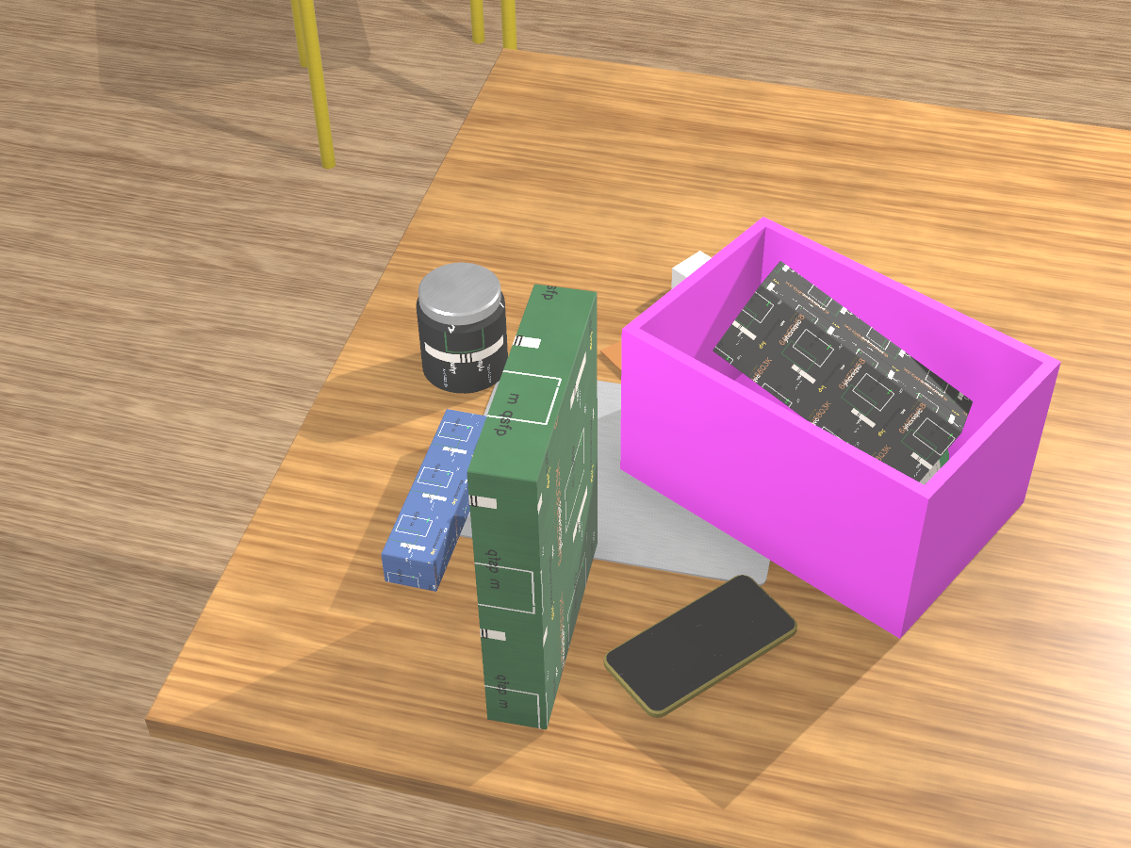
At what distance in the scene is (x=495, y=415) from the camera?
1154mm

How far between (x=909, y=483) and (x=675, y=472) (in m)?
0.255

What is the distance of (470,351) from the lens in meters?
1.541

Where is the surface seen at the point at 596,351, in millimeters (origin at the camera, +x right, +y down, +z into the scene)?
(24, -56, 1285)

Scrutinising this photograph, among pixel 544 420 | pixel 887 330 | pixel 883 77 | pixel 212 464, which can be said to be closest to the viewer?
pixel 544 420

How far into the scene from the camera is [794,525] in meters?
1.380

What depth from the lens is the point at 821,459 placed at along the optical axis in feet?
4.294

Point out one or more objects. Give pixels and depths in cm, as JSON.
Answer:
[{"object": "jar", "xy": [462, 328], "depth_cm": 152.3}]

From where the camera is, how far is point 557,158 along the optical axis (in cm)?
185.7

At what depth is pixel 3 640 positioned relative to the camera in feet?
8.159

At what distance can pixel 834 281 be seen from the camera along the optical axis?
146.6 cm

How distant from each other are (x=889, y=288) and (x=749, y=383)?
0.669ft

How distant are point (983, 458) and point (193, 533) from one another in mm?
1617

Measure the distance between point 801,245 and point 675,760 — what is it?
47.3cm

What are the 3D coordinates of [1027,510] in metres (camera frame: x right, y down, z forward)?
(0.410, 0.076, 1.471)

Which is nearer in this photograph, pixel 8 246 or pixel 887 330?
pixel 887 330

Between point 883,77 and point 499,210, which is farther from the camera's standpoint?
point 883,77

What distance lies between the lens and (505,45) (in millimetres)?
3222
